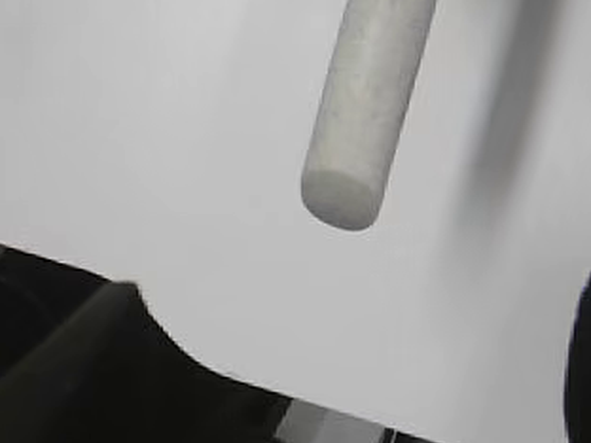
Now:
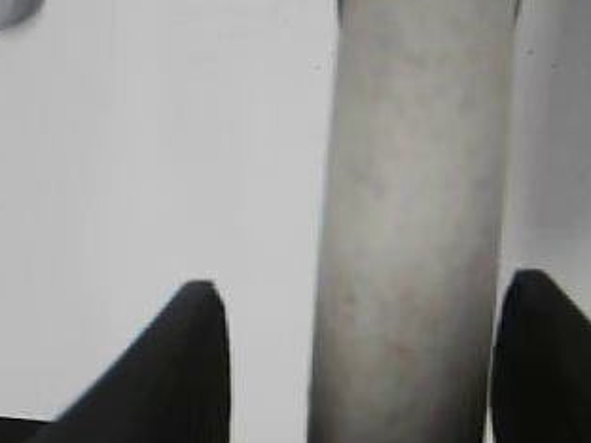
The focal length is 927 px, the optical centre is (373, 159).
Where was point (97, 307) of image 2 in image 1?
[145, 179]
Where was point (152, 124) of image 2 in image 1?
[227, 46]
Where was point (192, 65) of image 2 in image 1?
[266, 10]
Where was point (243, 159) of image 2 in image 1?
[282, 85]
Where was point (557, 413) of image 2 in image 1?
on the gripper
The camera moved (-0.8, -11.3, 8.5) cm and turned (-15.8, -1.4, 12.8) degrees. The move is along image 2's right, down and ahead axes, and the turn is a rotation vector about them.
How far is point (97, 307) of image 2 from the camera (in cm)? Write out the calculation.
Match in image 1: (145, 179)
Lens distortion: small
Corrected for the turn = (145, 179) rotated by (15.8, 1.4, -12.8) degrees = (145, -29)
Shift in y = -29 - 307 = -336 px
Pixels from centre = -29 - 159 = -188 px
Depth = (focal length * move down - pixels from centre * move ahead) / shift = (927 * (-11.3) - (-188) * 8.5) / (-336) = (-10475.1 - (-1598)) / (-336) = -8877.1 / (-336) = 26.4 cm
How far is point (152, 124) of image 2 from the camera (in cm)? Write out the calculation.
Match in image 1: (227, 46)
Lens distortion: small
Corrected for the turn = (227, 46) rotated by (15.8, 1.4, -12.8) degrees = (188, -190)
Shift in y = -190 - 124 = -314 px
Pixels from centre = -190 - 159 = -349 px
Depth = (focal length * move down - pixels from centre * move ahead) / shift = (927 * (-11.3) - (-349) * 8.5) / (-314) = (-10475.1 - (-2966.5)) / (-314) = -7508.6 / (-314) = 23.9 cm
